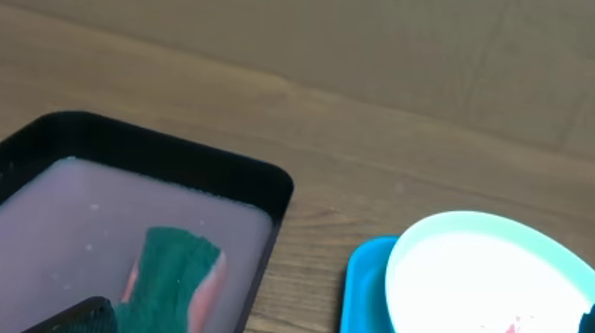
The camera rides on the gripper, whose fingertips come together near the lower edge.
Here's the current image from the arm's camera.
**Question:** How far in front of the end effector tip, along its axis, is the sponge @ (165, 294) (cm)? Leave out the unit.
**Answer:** 12.2

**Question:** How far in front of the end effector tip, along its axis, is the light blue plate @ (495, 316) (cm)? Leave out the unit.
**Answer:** 17.5

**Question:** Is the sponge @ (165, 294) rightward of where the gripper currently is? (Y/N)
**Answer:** N

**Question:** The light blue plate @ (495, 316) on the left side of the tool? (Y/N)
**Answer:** N

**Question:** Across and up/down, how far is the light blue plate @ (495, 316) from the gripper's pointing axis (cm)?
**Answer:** right: 10.1, then down: 17.1

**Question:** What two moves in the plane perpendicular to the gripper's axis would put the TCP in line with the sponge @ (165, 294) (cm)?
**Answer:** left: 9.7, then down: 10.4

